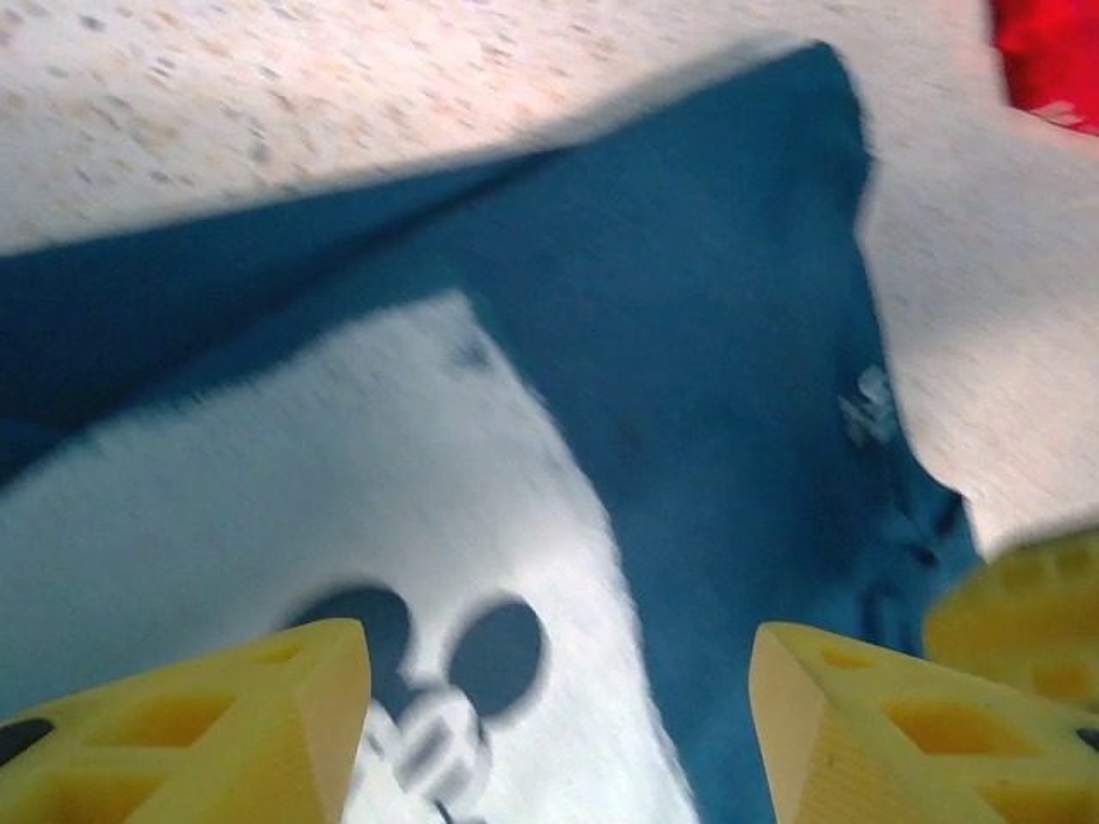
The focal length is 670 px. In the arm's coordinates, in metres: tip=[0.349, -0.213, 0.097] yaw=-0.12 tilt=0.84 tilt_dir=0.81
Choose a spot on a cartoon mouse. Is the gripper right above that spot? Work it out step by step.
Cartoon mouse: pixel (430, 725)
Spot straight below the gripper: (434, 619)
Gap right in the image ~ 0.003 m
Gap up in the image ~ -0.022 m
Image right, in the arm's axes = (cos(yaw), sin(yaw)) = (cos(-0.12), sin(-0.12)) = (0.993, -0.120)
Image up, in the arm's axes = (-sin(yaw), cos(yaw)) = (0.120, 0.993)
Move = gap right * image right + gap up * image up = 0.003 * (0.993, -0.120) + (-0.022) * (0.120, 0.993) = (0.000, -0.022) m
Target = tip + move = (0.349, -0.213) + (0.000, -0.022) = (0.349, -0.235) m
Distance to move = sqrt(0.000**2 + (-0.022)**2) = 0.022 m
Lined up (within 0.02 m)? 0.022 >= 0.02, so no
